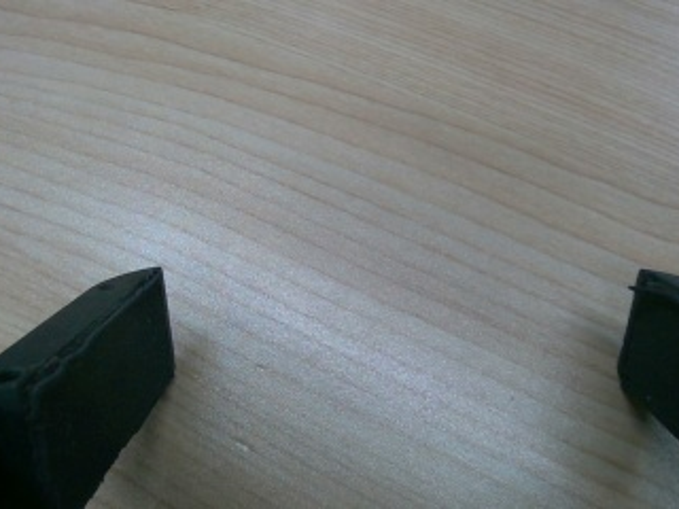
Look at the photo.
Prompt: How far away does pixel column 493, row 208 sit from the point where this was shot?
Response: 11.7 cm.

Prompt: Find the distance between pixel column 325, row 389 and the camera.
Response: 9.9 cm.

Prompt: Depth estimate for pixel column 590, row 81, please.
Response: 13.5 cm.

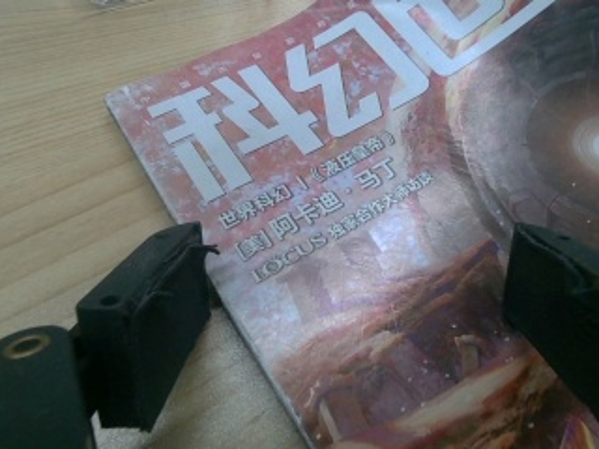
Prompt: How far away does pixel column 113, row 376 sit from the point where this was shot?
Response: 6.4 cm.

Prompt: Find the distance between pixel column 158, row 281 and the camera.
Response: 7.1 cm.

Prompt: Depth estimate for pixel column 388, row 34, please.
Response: 14.8 cm.

